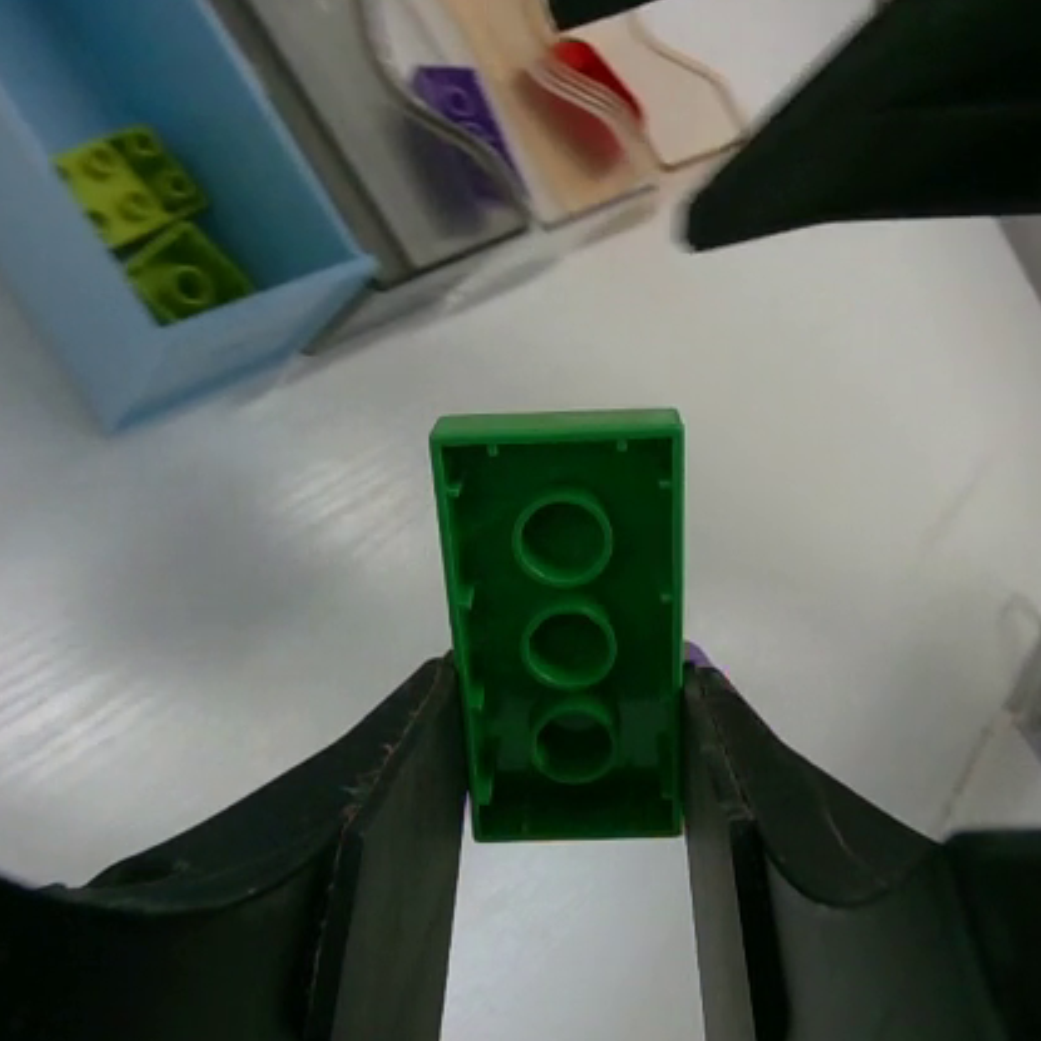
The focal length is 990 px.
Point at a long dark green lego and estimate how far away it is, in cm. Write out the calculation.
Position in the image: (555, 502)
Opposite edges: (452, 629), (680, 623)
Apparent span = sqrt((680 - 452)**2 + (629 - 623)**2) = 228 px
Physical span ~ 3.1 cm
Depth = focal length * physical span / apparent span = 990 * 3.1 / 228 = 13.5 cm
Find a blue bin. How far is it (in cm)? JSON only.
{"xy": [116, 38], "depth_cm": 32.3}
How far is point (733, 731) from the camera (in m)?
0.11
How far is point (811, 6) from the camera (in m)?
0.68
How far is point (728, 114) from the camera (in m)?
0.48
